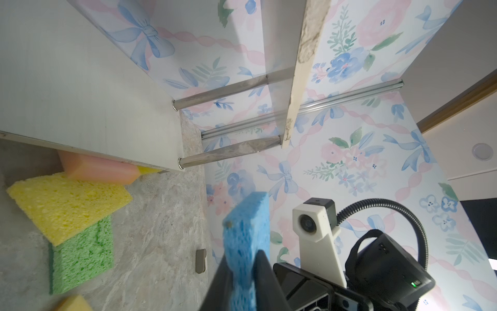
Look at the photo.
Query: If the two were slid sideways, each keeping its distance from the camera, until they overlapped in the picture, which of the pink sponge seen at <83, 167> or the blue sponge seen at <246, 224> would be on top?
Result: the blue sponge
Query: To have a horizontal scan of the image reach the tan-yellow sponge seen at <64, 204> before the blue sponge seen at <246, 224>, should it begin at the right or left edge?
Result: left
Query: Sorting items by how far they are from the camera, farthest first, does the tan-yellow sponge seen at <64, 204> come after the blue sponge seen at <246, 224>?
Result: no
Query: With x set to the tan-yellow sponge seen at <64, 204>'s center column, would img[:, :x] contain the blue sponge seen at <246, 224>'s center?
Result: no
